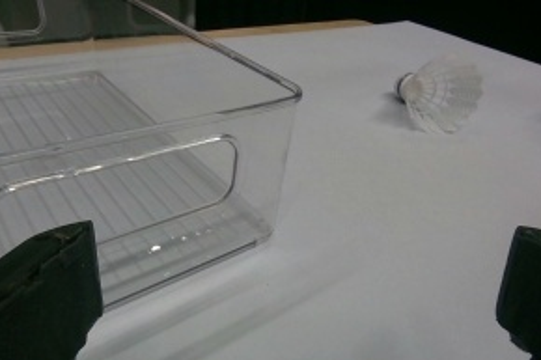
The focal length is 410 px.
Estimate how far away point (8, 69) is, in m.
0.331
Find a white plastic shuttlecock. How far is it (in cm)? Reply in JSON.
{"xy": [437, 90], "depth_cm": 35.3}
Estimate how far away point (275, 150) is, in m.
0.174
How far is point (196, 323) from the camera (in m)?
0.166
